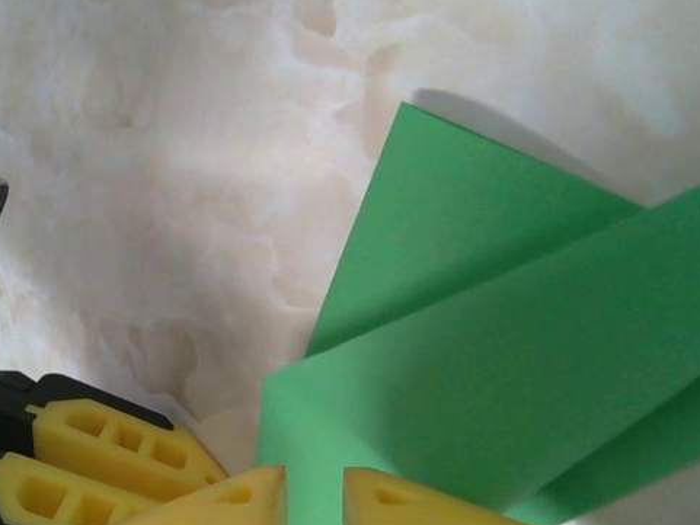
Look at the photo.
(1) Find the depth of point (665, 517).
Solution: 0.086 m
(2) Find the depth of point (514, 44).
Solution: 0.098 m
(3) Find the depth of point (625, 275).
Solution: 0.083 m
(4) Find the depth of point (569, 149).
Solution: 0.093 m
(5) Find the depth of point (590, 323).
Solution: 0.086 m
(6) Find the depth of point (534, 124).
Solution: 0.096 m
